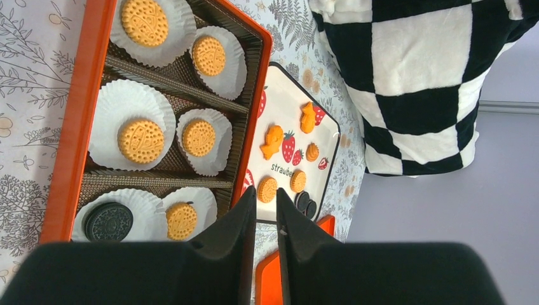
Horizontal direction for moving the orange box at (x=54, y=223) to the white strawberry tray at (x=285, y=96)? (left/right)
right

Is the direct distance between the round cookie at (x=141, y=142) and the gripper's fingertips at most 8.7 cm?
nope

Which way, closer to the camera or farther from it, must the white strawberry tray at (x=285, y=96) be carried to arrive at the orange box at (x=54, y=223)?
closer

I need the image direction: is the orange box at (x=54, y=223) up or down from the round cookie at (x=141, y=142) in this shot?
down

In the image, is the round cookie at (x=141, y=142) down or up with respect to the white strawberry tray at (x=285, y=96)?
down

